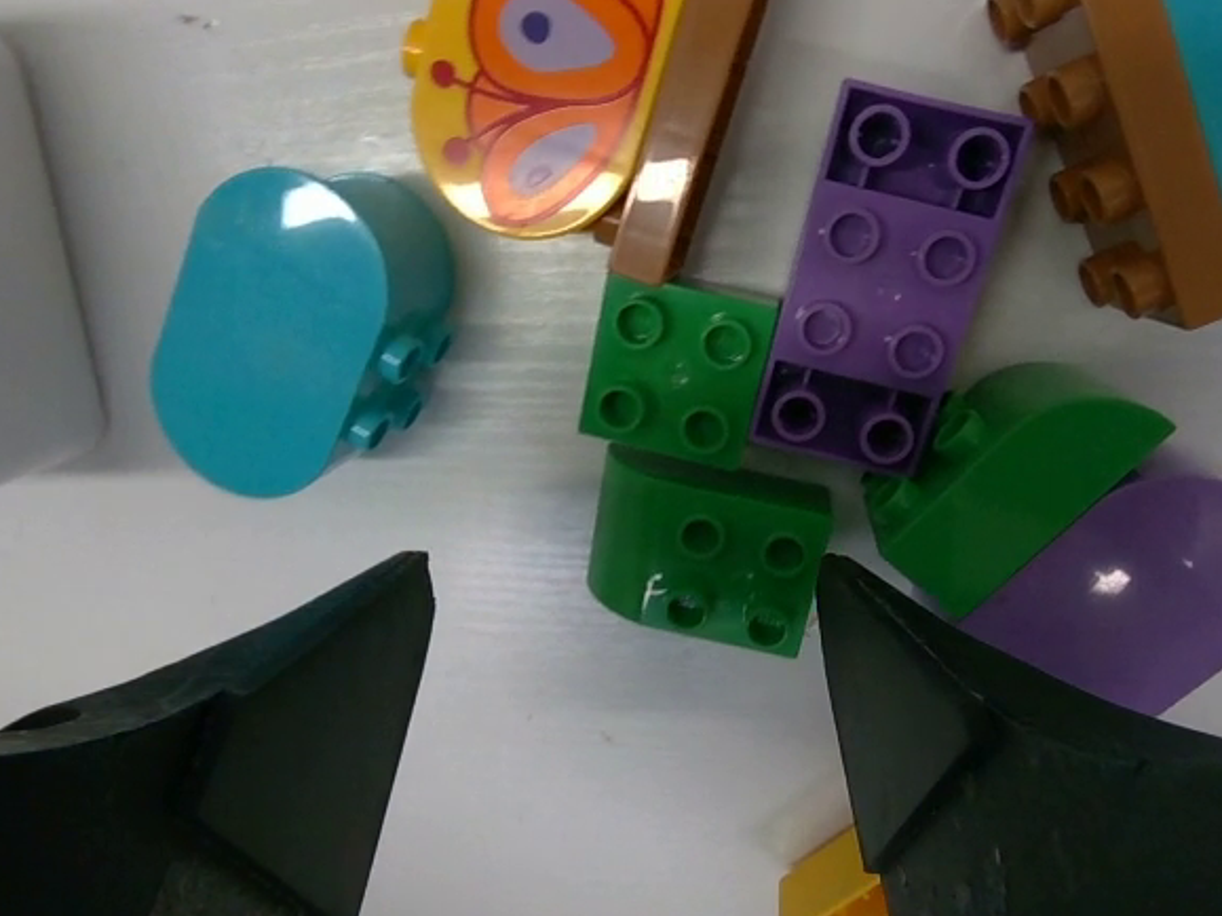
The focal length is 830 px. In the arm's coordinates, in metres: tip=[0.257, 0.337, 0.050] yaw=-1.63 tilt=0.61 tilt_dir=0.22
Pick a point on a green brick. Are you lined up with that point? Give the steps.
Green brick: pixel (703, 551)
Where the gripper would land if it went straight down: (638, 548)
Offset right in the image ~ 0.013 m
Offset up in the image ~ 0.001 m
Image right, in the arm's axes = (cos(yaw), sin(yaw)) = (cos(-1.63), sin(-1.63)) = (-0.059, -0.998)
Image up, in the arm's axes = (-sin(yaw), cos(yaw)) = (0.998, -0.059)
Move = offset right * image right + offset up * image up = 0.013 * (-0.059, -0.998) + 0.001 * (0.998, -0.059) = (0.000, -0.013) m
Target = tip + move = (0.257, 0.337) + (0.000, -0.013) = (0.257, 0.324) m
Length of the move = sqrt(0.000**2 + (-0.013)**2) = 0.013 m
Lined up (within 0.02 m)? 0.013 < 0.02, so yes
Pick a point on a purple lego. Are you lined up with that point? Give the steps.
Purple lego: pixel (919, 176)
Where the gripper would land if it went straight down: (638, 548)
Offset right in the image ~ 0.048 m
Offset up in the image ~ 0.069 m
Image right, in the arm's axes = (cos(yaw), sin(yaw)) = (cos(-1.63), sin(-1.63)) = (-0.059, -0.998)
Image up, in the arm's axes = (-sin(yaw), cos(yaw)) = (0.998, -0.059)
Move = offset right * image right + offset up * image up = 0.048 * (-0.059, -0.998) + 0.069 * (0.998, -0.059) = (0.066, -0.052) m
Target = tip + move = (0.257, 0.337) + (0.066, -0.052) = (0.323, 0.285) m
Length of the move = sqrt(0.066**2 + (-0.052)**2) = 0.084 m
Lined up (within 0.02 m)? 0.084 >= 0.02, so no
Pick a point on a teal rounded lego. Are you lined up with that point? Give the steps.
Teal rounded lego: pixel (304, 330)
Where the gripper would land if it went straight down: (638, 548)
Offset right in the image ~ -0.057 m
Offset up in the image ~ 0.044 m
Image right, in the arm's axes = (cos(yaw), sin(yaw)) = (cos(-1.63), sin(-1.63)) = (-0.059, -0.998)
Image up, in the arm's axes = (-sin(yaw), cos(yaw)) = (0.998, -0.059)
Move = offset right * image right + offset up * image up = -0.057 * (-0.059, -0.998) + 0.044 * (0.998, -0.059) = (0.047, 0.054) m
Target = tip + move = (0.257, 0.337) + (0.047, 0.054) = (0.304, 0.391) m
Length of the move = sqrt(0.047**2 + 0.054**2) = 0.072 m
Lined up (within 0.02 m)? 0.072 >= 0.02, so no
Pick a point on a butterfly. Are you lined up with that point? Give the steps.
Butterfly: pixel (535, 98)
Where the gripper would land if it went straight down: (638, 548)
Offset right in the image ~ -0.013 m
Offset up in the image ~ 0.080 m
Image right, in the arm's axes = (cos(yaw), sin(yaw)) = (cos(-1.63), sin(-1.63)) = (-0.059, -0.998)
Image up, in the arm's axes = (-sin(yaw), cos(yaw)) = (0.998, -0.059)
Move = offset right * image right + offset up * image up = -0.013 * (-0.059, -0.998) + 0.080 * (0.998, -0.059) = (0.081, 0.008) m
Target = tip + move = (0.257, 0.337) + (0.081, 0.008) = (0.338, 0.345) m
Length of the move = sqrt(0.081**2 + 0.008**2) = 0.081 m
Lined up (within 0.02 m)? 0.081 >= 0.02, so no
